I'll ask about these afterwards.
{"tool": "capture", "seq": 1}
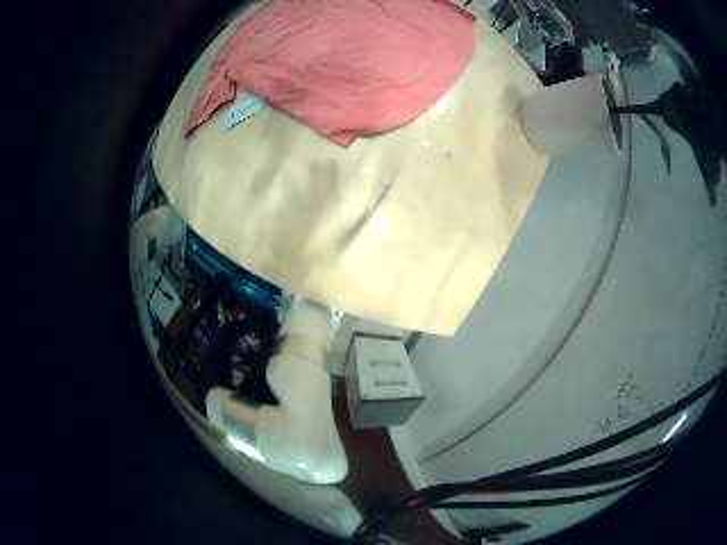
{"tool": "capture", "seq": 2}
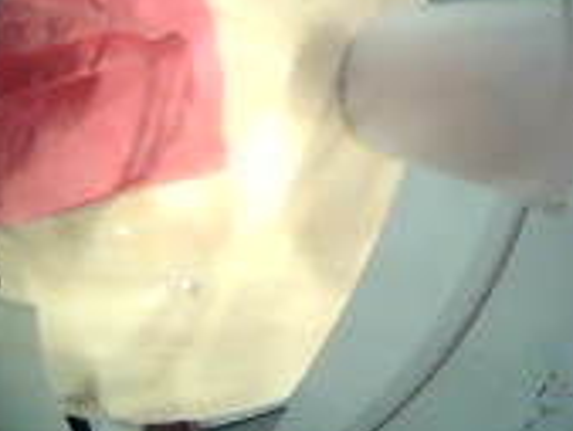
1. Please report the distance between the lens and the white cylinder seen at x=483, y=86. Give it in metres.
0.118 meters
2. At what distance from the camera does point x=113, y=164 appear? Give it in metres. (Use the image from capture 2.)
0.133 meters
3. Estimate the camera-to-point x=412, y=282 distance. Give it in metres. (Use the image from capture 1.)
0.330 meters
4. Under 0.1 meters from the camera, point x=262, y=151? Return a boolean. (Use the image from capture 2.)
false
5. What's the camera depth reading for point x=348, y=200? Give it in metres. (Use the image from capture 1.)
0.245 meters
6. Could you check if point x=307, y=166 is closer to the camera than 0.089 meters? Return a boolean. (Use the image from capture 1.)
false
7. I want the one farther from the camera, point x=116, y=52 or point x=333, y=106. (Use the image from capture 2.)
point x=333, y=106
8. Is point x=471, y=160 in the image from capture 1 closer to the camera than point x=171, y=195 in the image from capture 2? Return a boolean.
false
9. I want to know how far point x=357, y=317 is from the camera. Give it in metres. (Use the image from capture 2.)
0.915 meters
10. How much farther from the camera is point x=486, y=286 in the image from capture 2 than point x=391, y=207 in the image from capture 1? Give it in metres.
0.327 meters
